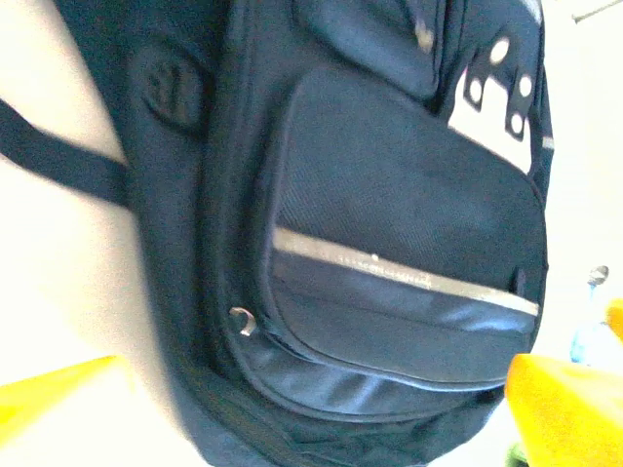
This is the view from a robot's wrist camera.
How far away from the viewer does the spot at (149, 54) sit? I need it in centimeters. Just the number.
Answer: 19.6
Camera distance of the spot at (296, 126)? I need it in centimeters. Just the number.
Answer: 19.4
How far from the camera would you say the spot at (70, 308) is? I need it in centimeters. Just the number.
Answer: 20.6
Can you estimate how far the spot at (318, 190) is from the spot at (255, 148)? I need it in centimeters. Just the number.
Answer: 3.9
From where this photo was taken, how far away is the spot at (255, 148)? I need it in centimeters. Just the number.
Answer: 19.8
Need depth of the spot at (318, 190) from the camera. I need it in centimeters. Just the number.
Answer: 19.8
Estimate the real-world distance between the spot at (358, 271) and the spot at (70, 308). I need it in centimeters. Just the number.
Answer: 15.6
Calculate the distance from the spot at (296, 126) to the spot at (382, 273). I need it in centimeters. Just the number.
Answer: 9.1
